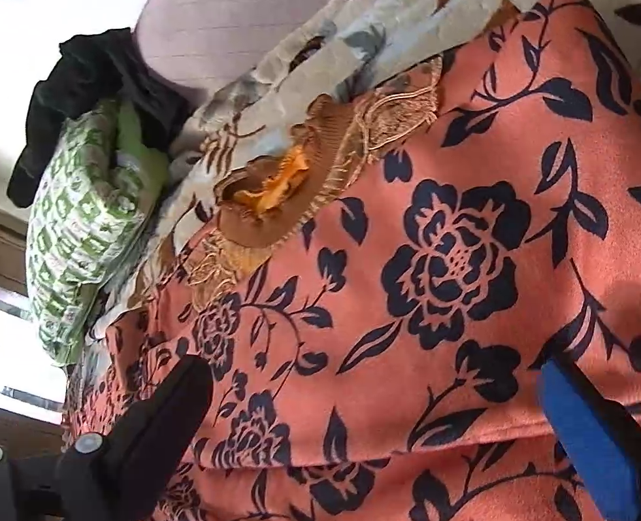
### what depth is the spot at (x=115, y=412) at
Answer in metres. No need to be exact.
0.44 metres

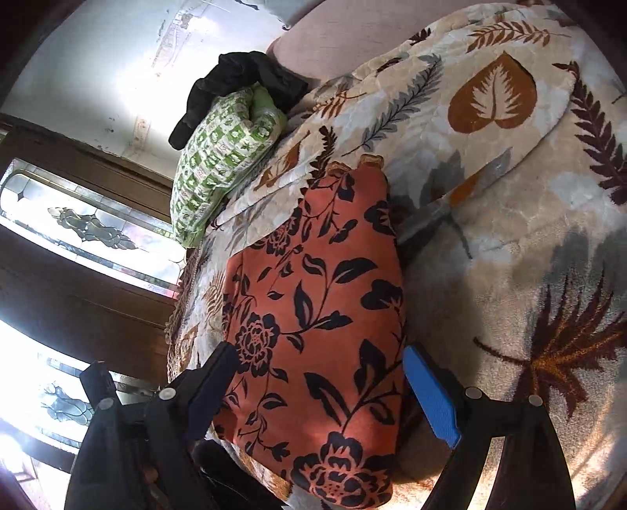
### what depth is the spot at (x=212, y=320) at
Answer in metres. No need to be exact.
0.40 metres

